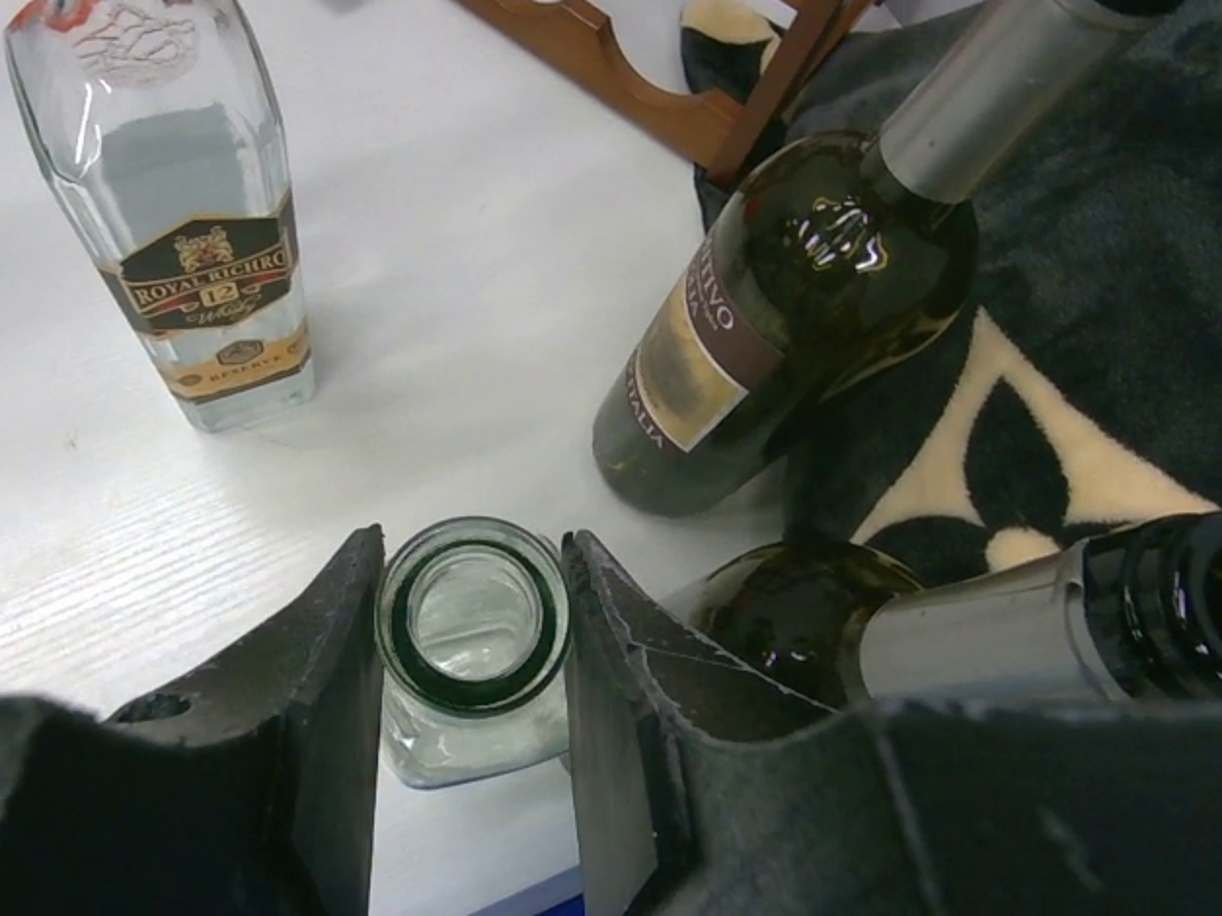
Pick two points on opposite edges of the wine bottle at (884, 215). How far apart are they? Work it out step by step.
Physical span ≈ 6.2 cm
Edge pixels: (823, 134), (957, 311)
Span in pixels = √((957 - 823)² + (311 - 134)²) = 222 px
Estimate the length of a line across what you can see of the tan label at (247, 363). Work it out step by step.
Physical span ≈ 5.8 cm
Edge pixels: (172, 389), (309, 343)
Span in pixels = √((309 - 172)² + (389 - 343)²) = 145 px
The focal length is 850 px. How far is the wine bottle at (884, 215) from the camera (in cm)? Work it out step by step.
Depth = focal length × physical span / span in pixels = 850 × 6.2 / 222 = 23.7 cm
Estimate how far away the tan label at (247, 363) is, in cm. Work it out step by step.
Depth = focal length × physical span / span in pixels = 850 × 5.8 / 145 = 34.0 cm
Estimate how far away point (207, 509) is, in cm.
38.4
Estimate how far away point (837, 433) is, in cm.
33.8
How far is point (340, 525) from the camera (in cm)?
38.9
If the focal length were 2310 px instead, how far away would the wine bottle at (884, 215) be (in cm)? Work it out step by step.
Depth = focal length × physical span / span in pixels = 2310 × 6.2 / 222 = 64.5 cm
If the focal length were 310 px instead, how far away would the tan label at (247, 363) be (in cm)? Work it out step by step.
Depth = focal length × physical span / span in pixels = 310 × 5.8 / 145 = 12.4 cm
